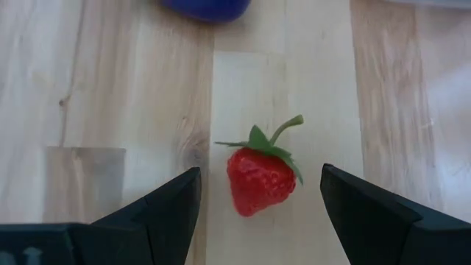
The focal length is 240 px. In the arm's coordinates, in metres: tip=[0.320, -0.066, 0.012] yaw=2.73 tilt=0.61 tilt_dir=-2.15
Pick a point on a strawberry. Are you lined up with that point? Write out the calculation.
Strawberry: pixel (259, 175)
Where the gripper would land if lowered vertically: (259, 176)
Offset right in the image ≈ -0.002 m
Offset up in the image ≈ 0.000 m
Image right, in the arm's axes = (cos(yaw), sin(yaw)) = (cos(2.73), sin(2.73)) = (-0.916, 0.400)
Image up, in the arm's axes = (-sin(yaw), cos(yaw)) = (-0.400, -0.916)
Move = offset right × image right + offset up × image up = -0.002 × (-0.916, 0.400) + 0.000 × (-0.400, -0.916) = (0.002, -0.001) m
Target = tip + move = (0.320, -0.066) + (0.002, -0.001) = (0.322, -0.067) m
Length of the move = √(0.002² + (-0.001)²) = 0.002 m
Lined up (within 0.02 m)? 0.002 < 0.02, so yes
